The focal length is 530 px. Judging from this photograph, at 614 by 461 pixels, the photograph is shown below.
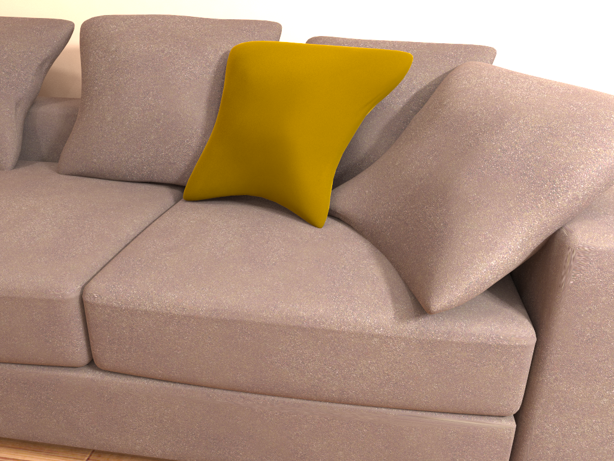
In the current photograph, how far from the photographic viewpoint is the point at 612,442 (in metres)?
1.17

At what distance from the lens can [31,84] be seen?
207cm

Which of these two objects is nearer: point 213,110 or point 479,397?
point 479,397

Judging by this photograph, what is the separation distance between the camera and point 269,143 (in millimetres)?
1503

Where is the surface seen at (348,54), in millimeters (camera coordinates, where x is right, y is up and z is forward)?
(121, 510, 1547)

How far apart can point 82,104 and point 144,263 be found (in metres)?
0.93

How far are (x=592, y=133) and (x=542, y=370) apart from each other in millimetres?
500

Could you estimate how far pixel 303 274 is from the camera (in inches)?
49.6

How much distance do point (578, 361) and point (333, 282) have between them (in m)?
0.54

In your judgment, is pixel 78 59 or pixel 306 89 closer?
pixel 306 89

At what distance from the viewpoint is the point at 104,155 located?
6.10ft

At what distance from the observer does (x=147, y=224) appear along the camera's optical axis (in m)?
1.60

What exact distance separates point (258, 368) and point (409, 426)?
14.7 inches

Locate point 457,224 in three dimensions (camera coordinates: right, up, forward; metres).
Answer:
(0.32, 0.01, 1.12)

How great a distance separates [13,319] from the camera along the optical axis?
1.26 meters

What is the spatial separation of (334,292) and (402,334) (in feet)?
0.59

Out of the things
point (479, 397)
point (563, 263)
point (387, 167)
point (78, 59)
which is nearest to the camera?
point (563, 263)

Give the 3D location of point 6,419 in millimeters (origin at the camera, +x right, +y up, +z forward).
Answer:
(-796, -499, 1408)

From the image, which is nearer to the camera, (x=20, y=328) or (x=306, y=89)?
(x=20, y=328)

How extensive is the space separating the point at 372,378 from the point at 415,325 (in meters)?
0.16

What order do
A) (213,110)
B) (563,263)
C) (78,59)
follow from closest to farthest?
(563,263), (213,110), (78,59)

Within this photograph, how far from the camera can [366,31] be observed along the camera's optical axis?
227 centimetres

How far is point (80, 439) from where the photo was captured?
4.58 feet
